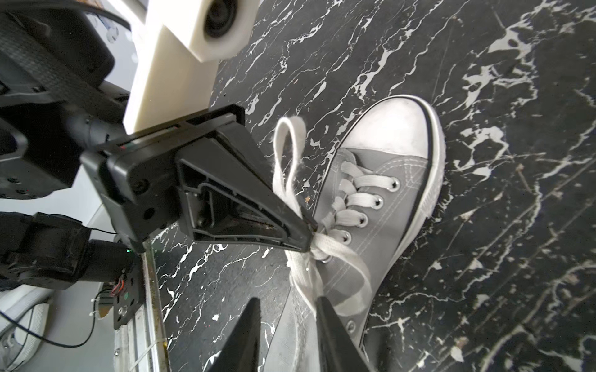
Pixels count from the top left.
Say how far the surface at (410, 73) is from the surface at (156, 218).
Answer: 25.8 cm
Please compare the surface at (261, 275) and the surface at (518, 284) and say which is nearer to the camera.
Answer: The surface at (518, 284)
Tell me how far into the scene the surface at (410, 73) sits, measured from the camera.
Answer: 21.6 cm
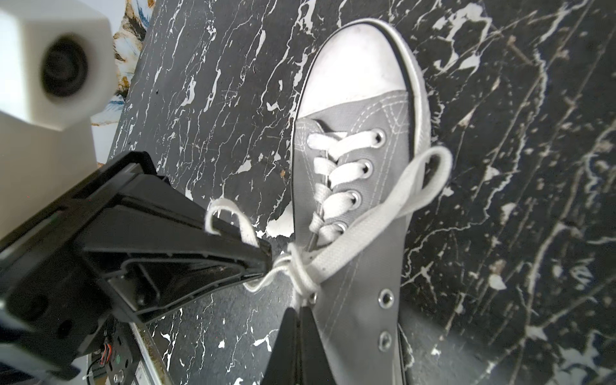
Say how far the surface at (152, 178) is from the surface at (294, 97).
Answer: 13.5 cm
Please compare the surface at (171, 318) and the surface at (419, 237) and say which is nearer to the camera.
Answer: The surface at (419, 237)
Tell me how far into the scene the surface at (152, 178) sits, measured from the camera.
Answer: 12.1 cm
